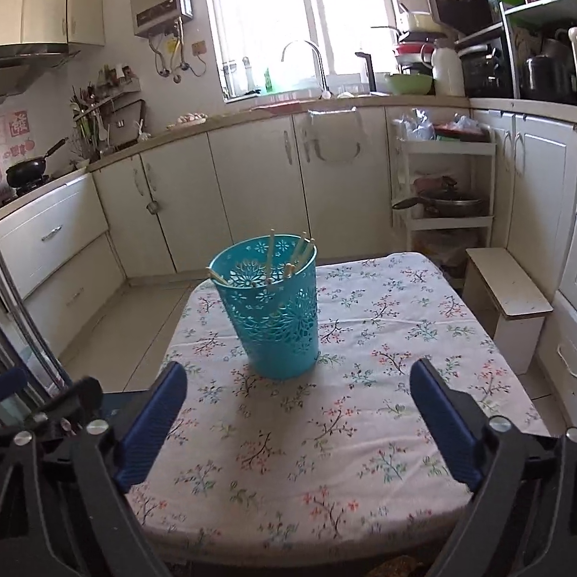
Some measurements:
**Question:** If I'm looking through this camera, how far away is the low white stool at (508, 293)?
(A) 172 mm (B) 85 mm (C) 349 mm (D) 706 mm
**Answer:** D

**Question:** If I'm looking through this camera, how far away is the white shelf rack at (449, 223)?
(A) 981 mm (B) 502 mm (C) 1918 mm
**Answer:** A

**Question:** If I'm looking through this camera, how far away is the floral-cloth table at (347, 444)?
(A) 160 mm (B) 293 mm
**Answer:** B

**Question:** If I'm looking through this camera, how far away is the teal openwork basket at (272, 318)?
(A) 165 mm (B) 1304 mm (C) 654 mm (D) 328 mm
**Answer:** D

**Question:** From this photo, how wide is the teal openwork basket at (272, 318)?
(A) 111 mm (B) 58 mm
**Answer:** A

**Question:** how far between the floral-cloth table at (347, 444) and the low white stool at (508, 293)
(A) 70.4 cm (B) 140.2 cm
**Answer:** A

